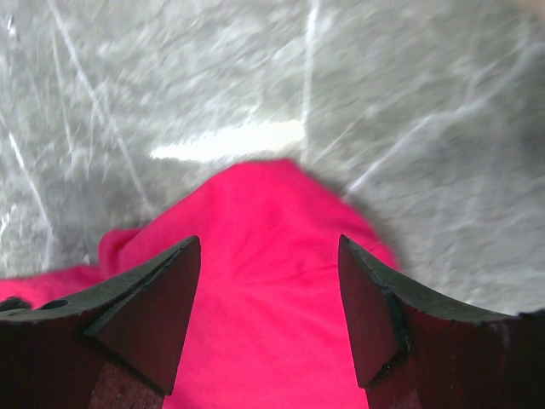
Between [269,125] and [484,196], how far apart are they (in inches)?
5.64

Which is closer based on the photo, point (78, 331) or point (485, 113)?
point (78, 331)

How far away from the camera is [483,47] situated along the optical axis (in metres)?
0.18

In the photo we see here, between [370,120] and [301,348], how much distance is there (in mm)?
177

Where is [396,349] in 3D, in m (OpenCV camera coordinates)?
(0.025, 0.032, 0.072)

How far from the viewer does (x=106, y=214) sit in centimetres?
28.1

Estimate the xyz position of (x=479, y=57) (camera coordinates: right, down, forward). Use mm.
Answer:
(113, -82, 187)

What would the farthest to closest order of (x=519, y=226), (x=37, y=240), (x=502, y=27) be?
(x=37, y=240) > (x=519, y=226) > (x=502, y=27)

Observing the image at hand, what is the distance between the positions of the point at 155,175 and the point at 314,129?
0.423ft

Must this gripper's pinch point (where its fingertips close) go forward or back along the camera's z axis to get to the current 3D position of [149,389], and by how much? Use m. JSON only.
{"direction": "back", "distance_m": 0.057}

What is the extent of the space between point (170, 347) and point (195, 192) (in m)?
0.14

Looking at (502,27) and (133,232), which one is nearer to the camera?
(502,27)

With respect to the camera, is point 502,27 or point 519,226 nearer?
point 502,27

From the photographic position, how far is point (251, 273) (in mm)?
244

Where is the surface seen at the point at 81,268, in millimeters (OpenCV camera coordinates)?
(-178, 59, 298)

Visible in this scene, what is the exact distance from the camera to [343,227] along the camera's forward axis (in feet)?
0.70

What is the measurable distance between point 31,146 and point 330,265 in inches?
10.68

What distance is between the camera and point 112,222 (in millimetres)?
282

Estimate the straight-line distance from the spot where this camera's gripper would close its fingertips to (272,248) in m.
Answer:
0.08

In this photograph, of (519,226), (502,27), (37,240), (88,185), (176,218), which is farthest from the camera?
(37,240)

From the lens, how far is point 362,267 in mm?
104

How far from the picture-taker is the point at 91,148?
27.0 cm

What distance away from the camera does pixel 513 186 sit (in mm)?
198

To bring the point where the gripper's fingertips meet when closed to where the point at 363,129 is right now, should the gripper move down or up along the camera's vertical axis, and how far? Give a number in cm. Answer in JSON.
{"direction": "up", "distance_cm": 6.5}

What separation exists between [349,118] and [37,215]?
11.33 inches

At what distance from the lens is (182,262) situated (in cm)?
12.2

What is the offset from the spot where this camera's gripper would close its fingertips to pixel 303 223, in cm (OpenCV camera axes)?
(2.1, -0.5, 6.9)
